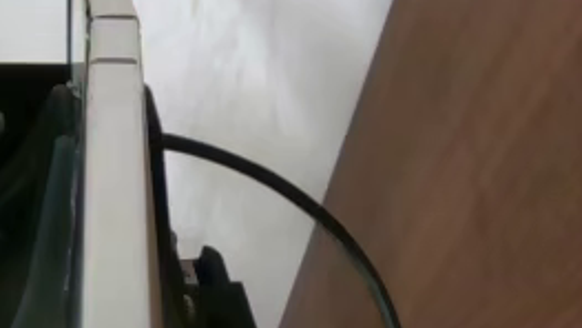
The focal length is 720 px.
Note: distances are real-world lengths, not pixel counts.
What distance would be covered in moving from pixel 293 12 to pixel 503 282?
0.216 metres

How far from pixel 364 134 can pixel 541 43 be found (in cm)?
22.1

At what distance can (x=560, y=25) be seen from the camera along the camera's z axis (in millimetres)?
389

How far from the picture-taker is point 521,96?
1.403 ft

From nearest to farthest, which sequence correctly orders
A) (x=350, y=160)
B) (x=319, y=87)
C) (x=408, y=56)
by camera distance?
(x=408, y=56)
(x=319, y=87)
(x=350, y=160)

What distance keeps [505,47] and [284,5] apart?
0.146 metres

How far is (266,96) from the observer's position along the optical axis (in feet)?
1.870

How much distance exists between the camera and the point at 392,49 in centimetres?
54.5

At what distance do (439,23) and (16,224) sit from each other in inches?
14.43

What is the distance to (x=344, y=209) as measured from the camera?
0.676 meters

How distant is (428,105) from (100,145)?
436 millimetres

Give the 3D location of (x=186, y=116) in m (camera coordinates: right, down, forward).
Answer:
(-0.081, -0.037, 0.554)

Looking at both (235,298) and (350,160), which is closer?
(235,298)

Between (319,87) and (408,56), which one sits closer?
(408,56)

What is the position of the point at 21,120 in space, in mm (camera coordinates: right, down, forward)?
(-88, -14, 223)

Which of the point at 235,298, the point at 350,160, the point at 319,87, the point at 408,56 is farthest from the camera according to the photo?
the point at 350,160

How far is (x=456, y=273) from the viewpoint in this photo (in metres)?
0.521

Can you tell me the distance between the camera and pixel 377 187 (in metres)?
0.607

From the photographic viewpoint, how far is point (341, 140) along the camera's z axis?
65.1 centimetres

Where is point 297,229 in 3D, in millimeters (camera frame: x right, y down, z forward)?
(3, 64, 743)

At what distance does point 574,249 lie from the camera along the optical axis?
41.5cm

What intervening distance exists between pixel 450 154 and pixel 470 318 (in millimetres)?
109

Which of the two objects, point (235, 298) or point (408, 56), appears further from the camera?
point (408, 56)
